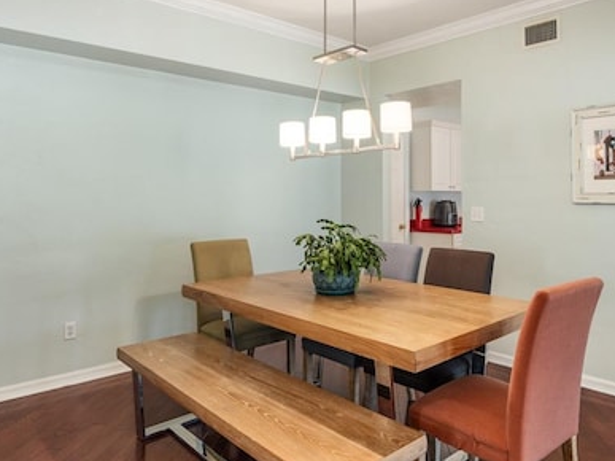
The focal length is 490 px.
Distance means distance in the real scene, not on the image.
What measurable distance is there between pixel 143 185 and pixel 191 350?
1.56 meters

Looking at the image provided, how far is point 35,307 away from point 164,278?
82 centimetres

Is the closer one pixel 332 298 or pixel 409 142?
pixel 332 298

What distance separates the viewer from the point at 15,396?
3.30 metres

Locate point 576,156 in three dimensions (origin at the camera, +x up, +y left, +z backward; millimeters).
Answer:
(486, -1767, -2963)

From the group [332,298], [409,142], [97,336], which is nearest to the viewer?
[332,298]

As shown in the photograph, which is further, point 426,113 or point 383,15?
point 426,113

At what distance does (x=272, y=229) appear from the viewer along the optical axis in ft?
14.6

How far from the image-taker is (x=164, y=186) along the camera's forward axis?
12.5ft

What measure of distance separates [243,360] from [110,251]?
1.63m

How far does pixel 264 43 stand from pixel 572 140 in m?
2.41

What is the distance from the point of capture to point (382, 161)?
14.5 feet

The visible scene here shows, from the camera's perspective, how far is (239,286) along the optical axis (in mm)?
2853

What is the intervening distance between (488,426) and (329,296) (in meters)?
1.05

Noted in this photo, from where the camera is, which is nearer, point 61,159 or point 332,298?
point 332,298

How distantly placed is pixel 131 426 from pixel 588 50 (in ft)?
11.6

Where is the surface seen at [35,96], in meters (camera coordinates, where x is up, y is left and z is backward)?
(0.86, 1.69, -3.28)

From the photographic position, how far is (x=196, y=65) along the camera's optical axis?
3548 mm

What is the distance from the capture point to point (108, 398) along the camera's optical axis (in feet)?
10.6

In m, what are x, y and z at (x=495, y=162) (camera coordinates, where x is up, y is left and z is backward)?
(0.51, -1.41, -3.46)

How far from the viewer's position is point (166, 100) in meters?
3.79

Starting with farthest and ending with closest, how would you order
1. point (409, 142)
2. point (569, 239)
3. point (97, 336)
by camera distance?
1. point (409, 142)
2. point (97, 336)
3. point (569, 239)

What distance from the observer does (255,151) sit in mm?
4280
